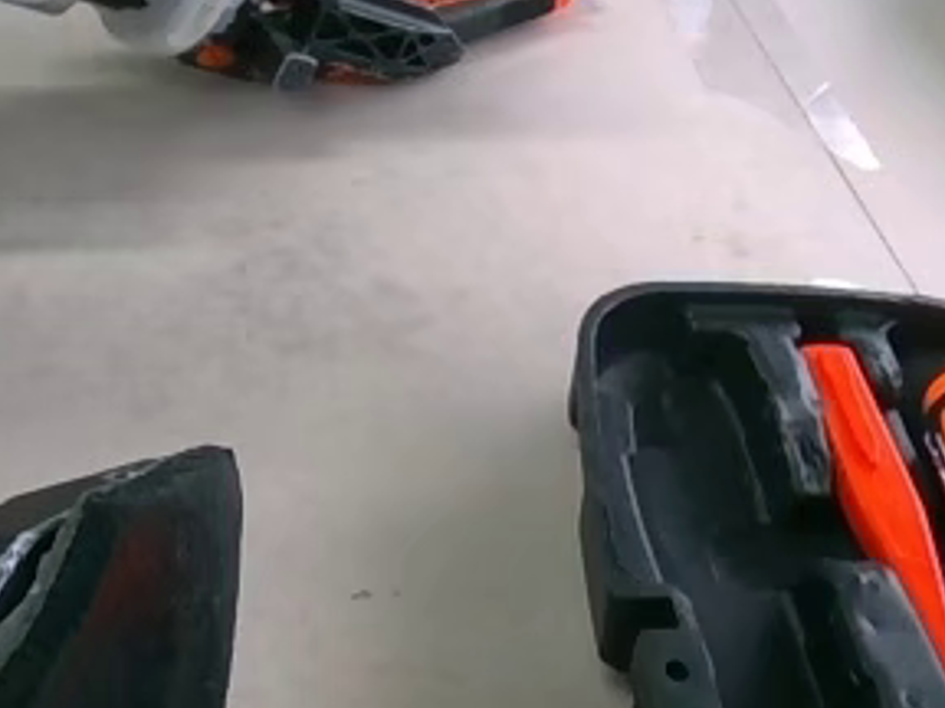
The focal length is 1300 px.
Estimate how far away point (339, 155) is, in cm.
40.2
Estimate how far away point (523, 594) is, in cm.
29.3
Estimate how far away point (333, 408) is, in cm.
32.4
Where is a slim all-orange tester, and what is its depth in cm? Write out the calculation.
Location: (861, 493)
Opposite edges: (847, 527), (920, 499)
Span in the image = √((920 - 847)² + (527 - 499)²) = 78 px
True span ≈ 2.0 cm
Depth = focal length × true span / span in the image = 1300 × 2.0 / 78 = 33.3 cm
